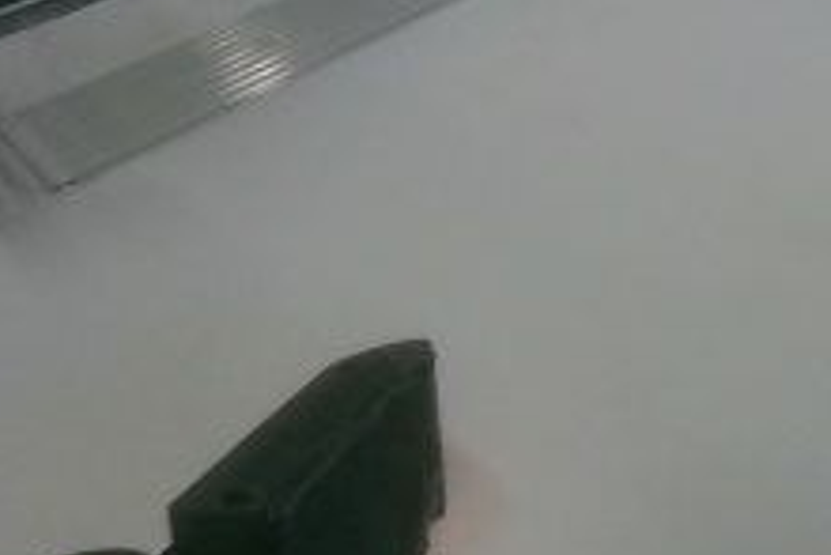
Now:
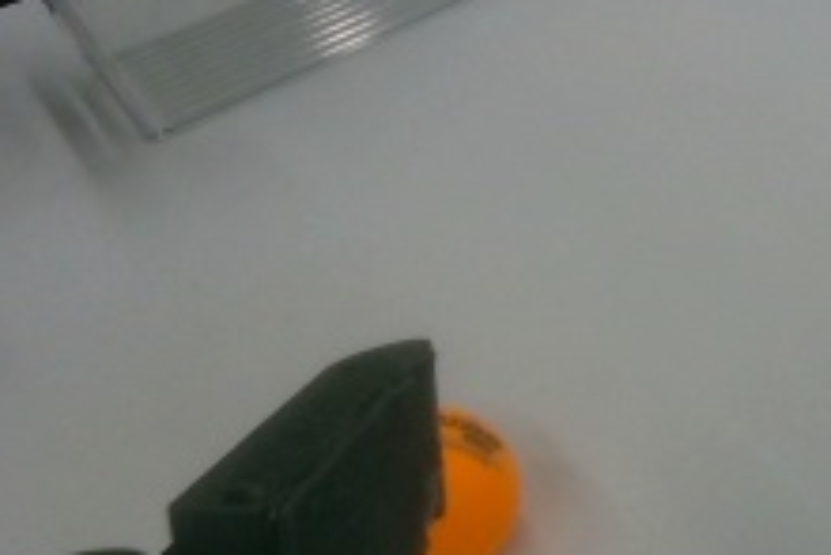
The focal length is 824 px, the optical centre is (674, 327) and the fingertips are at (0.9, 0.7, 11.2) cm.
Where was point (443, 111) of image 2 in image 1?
[345, 147]
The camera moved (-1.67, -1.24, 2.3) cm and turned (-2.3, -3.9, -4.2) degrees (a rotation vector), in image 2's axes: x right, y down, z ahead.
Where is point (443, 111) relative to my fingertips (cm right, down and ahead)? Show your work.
Same point in image 1: (345, 147)
Lens distortion: small
Without the rotation = (345, 147) rotated by (2.3, 3.9, 4.2) degrees = (420, 95)
Shift in x = 420 - 443 = -23 px
Pixels from centre = 420 - 674 = -254 px
Depth = (focal length × move right - pixels from centre × move ahead) / shift = (824 × (-1.67) - (-254) × 2.3) / (-23) = (-1376.08 - (-584.2)) / (-23) = -791.88 / (-23) = 34.4 cm
Right of the camera = (x - centre x) × depth / focal length = (443 - 674) × 34.4 / 824 = -9.6 cm
Down from the camera = (y - centre y) × depth / focal length = (111 - 327) × 34.4 / 824 = -9.0 cm
Offset = (right, down, depth) - fingertips = (-9.6, -9.0, 34.4) - (0.9, 0.7, 11.2) = (-10.5, -9.7, 23.2) cm
If I closed now, would that point be between the fingertips? no
